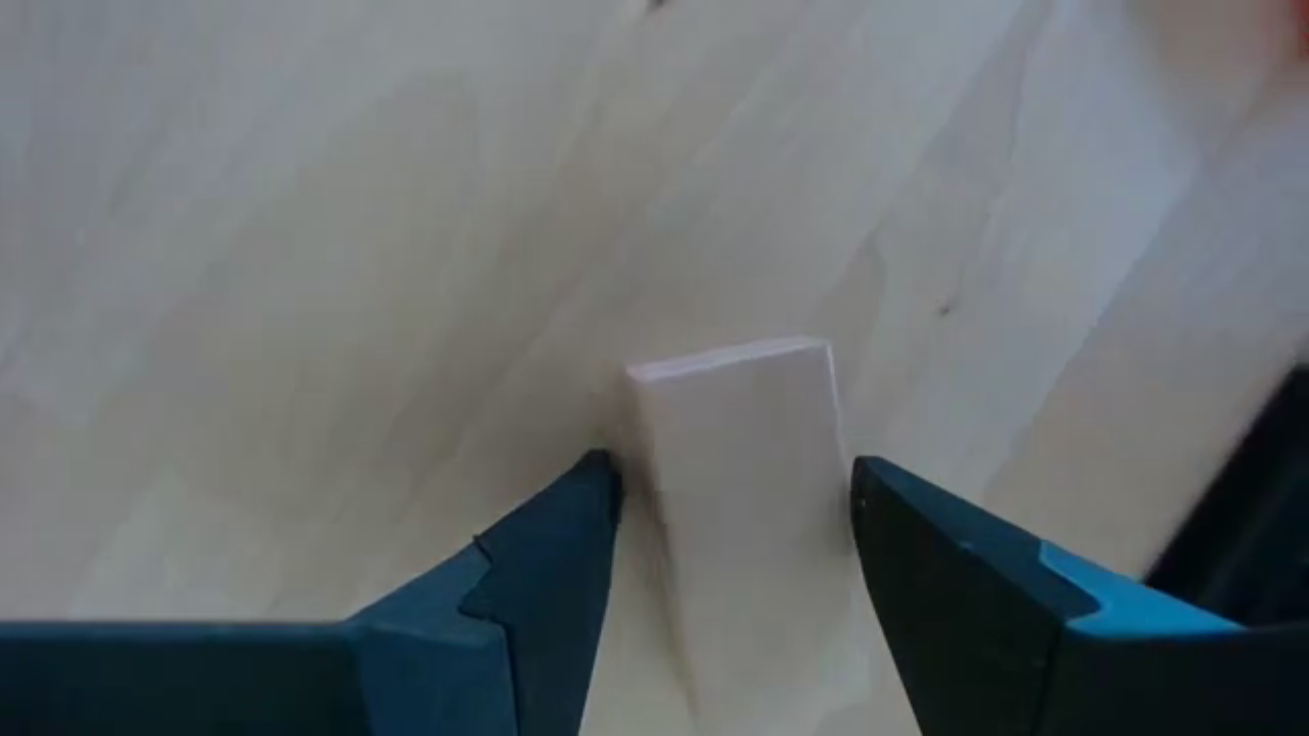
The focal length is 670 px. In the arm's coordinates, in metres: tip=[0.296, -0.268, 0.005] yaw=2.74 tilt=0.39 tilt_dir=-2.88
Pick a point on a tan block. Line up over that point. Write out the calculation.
Tan block: pixel (741, 491)
Spot straight below the gripper: (721, 491)
Gap right in the picture ~ 0.000 m
Gap up in the picture ~ 0.002 m
Picture right, in the arm's axes = (cos(yaw), sin(yaw)) = (cos(2.74), sin(2.74)) = (-0.920, 0.391)
Picture up, in the arm's axes = (-sin(yaw), cos(yaw)) = (-0.391, -0.920)
Move = gap right * picture right + gap up * picture up = 0.000 * (-0.920, 0.391) + 0.002 * (-0.391, -0.920) = (-0.001, -0.002) m
Goal = tip + move = (0.296, -0.268) + (-0.001, -0.002) = (0.295, -0.270) m
Length of the move = sqrt((-0.001)**2 + (-0.002)**2) = 0.002 m
Lined up already (within 0.02 m)? 0.002 < 0.02, so yes
